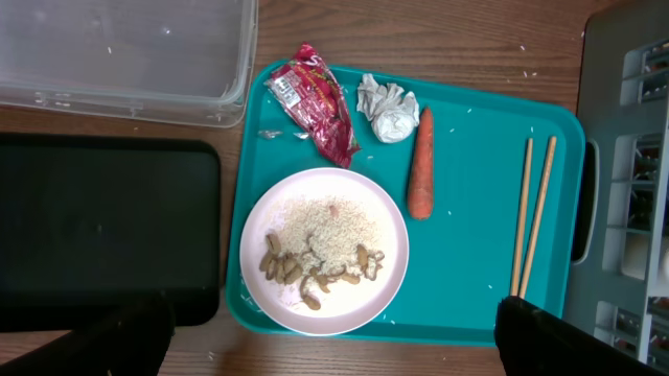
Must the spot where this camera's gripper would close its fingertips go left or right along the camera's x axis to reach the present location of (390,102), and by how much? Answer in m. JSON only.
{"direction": "right", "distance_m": 0.060}

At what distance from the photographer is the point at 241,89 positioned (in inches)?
10.92

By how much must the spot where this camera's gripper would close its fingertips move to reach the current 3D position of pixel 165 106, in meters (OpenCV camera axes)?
(-0.153, -0.109, 0.212)

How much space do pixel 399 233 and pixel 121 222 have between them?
0.302m

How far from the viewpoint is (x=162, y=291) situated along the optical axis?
14.35 inches

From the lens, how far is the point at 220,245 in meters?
0.373

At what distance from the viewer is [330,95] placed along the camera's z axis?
0.368m

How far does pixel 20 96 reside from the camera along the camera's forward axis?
0.321 meters

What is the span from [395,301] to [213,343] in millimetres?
214

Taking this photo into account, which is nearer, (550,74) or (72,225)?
(72,225)

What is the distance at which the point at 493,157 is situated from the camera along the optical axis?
41.9cm

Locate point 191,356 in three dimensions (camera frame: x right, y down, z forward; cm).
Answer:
(-16.0, 18.7, 37.6)

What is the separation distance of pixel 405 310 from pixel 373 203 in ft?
0.454

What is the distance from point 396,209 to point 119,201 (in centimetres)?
29.9

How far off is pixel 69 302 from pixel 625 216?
0.605 meters

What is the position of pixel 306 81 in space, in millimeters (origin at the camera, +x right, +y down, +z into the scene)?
(-31, -115, 365)

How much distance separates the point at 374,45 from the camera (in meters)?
0.397

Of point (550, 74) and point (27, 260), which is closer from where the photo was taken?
point (27, 260)

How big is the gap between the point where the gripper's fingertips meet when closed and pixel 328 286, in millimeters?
301

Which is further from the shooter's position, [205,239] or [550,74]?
[550,74]

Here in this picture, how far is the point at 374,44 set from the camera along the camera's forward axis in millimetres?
397

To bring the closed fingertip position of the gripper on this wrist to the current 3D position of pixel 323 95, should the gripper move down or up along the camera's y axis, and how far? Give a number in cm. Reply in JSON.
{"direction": "up", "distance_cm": 13.5}

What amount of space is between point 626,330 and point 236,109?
1.528 feet

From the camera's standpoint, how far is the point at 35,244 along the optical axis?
1.140ft

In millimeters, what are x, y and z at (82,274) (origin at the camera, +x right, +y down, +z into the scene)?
(-267, 90, 354)
